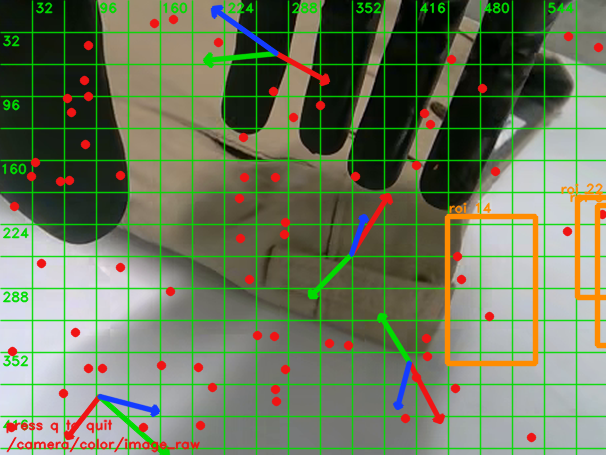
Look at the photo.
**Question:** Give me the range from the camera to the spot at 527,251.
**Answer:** about 0.249 meters

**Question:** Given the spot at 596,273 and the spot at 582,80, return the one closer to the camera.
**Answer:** the spot at 596,273

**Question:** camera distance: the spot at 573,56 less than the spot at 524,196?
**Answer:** no

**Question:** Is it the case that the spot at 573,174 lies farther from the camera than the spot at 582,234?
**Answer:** yes

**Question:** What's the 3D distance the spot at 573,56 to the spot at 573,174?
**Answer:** about 0.363 meters

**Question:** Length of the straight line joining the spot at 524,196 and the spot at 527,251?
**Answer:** about 0.053 meters

